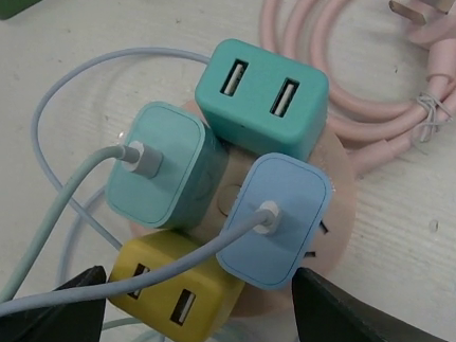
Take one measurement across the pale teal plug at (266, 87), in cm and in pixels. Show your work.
Physical span ≈ 3.2 cm
Edge pixels: (245, 148), (279, 55)
Span in the image = √((279 − 245)² + (148 − 55)²) = 99 px
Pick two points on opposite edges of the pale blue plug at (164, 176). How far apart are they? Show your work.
Physical span ≈ 4.0 cm
Edge pixels: (143, 225), (192, 115)
Span in the image = √((192 − 143)² + (225 − 115)²) = 120 px
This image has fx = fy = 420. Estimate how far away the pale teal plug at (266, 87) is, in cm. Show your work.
Distance from the camera = focal length × physical span ÷ span in the image = 420 × 3.2 ÷ 99 = 13.6 cm
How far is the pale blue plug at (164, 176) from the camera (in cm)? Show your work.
Distance from the camera = focal length × physical span ÷ span in the image = 420 × 4.0 ÷ 120 = 14.0 cm
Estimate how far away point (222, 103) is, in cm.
13.1
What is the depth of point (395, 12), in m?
0.195
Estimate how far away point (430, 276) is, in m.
0.189
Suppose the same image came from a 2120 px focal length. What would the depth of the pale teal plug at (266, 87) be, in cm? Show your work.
Distance from the camera = focal length × physical span ÷ span in the image = 2120 × 3.2 ÷ 99 = 68.5 cm
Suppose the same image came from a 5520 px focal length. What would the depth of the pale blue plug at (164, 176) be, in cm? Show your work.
Distance from the camera = focal length × physical span ÷ span in the image = 5520 × 4.0 ÷ 120 = 184.0 cm
